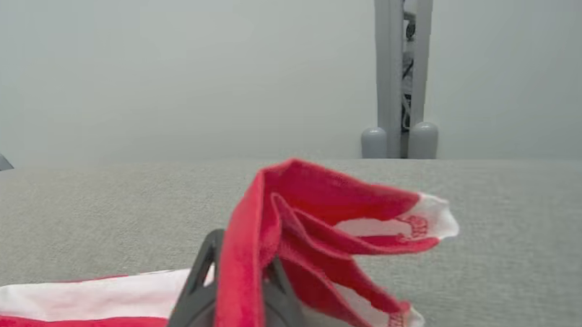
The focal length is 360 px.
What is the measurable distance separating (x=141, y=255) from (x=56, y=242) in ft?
0.393

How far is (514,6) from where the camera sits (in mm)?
481

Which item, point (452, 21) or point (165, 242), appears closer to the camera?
point (165, 242)

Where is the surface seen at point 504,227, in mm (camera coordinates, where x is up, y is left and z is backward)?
(-41, -134, -245)

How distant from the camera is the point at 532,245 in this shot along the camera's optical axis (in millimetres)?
229

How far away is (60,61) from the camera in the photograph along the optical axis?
0.639 meters

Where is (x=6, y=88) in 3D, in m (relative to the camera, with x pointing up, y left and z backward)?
(0.170, 0.618, -0.704)

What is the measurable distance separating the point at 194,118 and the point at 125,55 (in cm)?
15.9

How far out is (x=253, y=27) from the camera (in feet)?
1.787

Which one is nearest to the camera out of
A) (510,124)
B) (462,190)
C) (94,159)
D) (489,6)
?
(462,190)

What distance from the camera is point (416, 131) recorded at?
0.589 m

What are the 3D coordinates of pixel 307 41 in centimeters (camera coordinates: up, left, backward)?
(17.2, -2.1, -54.3)

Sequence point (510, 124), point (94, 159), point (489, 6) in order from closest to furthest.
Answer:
1. point (489, 6)
2. point (510, 124)
3. point (94, 159)

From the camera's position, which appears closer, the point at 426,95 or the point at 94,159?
the point at 426,95

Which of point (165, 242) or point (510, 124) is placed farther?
point (510, 124)

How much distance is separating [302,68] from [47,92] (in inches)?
21.05

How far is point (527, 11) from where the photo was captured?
0.481m

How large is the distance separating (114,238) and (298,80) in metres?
0.378

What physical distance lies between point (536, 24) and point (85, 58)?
0.678m

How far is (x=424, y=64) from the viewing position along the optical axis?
0.541 meters

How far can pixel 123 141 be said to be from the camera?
73.1 cm

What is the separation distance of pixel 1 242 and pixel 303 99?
46.5 centimetres

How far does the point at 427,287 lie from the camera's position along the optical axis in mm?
212
